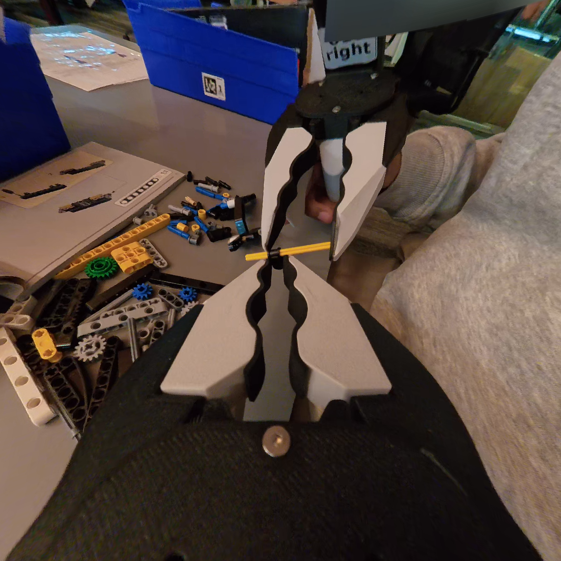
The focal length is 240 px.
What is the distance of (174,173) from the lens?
0.905 feet

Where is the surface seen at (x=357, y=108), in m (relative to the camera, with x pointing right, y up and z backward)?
(0.054, 0.121, -0.165)

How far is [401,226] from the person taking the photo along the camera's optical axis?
30.9cm

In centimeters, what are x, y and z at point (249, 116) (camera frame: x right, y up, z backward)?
(-5.4, 29.0, -41.7)

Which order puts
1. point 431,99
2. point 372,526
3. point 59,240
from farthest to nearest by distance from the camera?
1. point 431,99
2. point 59,240
3. point 372,526

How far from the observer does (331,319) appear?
3.44 inches

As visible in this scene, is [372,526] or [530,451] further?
[530,451]

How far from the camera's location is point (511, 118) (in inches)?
109.56

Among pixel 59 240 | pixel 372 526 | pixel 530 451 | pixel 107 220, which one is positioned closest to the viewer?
pixel 372 526

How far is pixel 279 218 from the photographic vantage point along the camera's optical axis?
0.507 feet

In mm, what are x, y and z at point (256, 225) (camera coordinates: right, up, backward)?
(-26, 59, -252)

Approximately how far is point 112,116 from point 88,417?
404 mm

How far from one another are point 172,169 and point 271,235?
0.715 ft

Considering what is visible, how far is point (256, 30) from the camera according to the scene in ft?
1.20

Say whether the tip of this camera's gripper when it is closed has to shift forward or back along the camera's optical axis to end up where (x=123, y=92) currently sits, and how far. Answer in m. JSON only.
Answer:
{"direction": "forward", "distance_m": 0.243}

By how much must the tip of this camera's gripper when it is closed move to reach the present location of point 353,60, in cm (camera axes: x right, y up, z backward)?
(5.5, 15.2, -2.5)

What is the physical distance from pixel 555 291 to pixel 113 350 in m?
0.26

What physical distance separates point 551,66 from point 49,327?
370mm

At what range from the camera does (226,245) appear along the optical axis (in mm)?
229

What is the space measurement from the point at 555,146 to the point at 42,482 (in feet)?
1.13

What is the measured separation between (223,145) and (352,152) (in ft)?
0.85

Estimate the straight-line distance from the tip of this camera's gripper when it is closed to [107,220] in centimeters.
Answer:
17.2

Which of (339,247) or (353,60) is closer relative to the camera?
(339,247)

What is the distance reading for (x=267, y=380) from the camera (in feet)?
0.53

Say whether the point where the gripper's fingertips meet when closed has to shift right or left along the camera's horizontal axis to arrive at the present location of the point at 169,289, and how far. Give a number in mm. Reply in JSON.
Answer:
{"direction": "left", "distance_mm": 89}

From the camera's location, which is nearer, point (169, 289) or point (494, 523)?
point (494, 523)

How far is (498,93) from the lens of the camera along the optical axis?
9.242 feet
